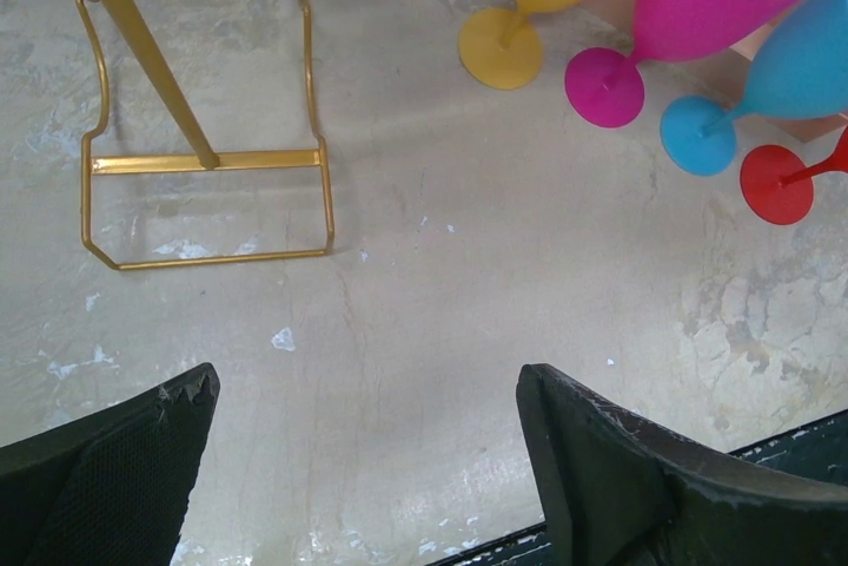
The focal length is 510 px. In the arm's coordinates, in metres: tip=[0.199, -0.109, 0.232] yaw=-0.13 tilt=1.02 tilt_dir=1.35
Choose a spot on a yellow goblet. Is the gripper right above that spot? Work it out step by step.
Yellow goblet: at (498, 38)
Going straight down, the gripper lands at: (345, 378)
Gap right in the picture ~ 0.122 m
Gap up in the picture ~ 0.283 m
Picture right, in the arm's axes = (cos(yaw), sin(yaw)) = (cos(-0.13), sin(-0.13)) = (0.992, -0.130)
Picture up, in the arm's axes = (-sin(yaw), cos(yaw)) = (0.130, 0.992)
Move = gap right * picture right + gap up * picture up = 0.122 * (0.992, -0.130) + 0.283 * (0.130, 0.992) = (0.158, 0.265) m
Target = tip + move = (0.199, -0.109) + (0.158, 0.265) = (0.357, 0.156) m
Length of the move = sqrt(0.158**2 + 0.265**2) = 0.309 m
Lined up (within 0.02 m)? 0.309 >= 0.02, so no
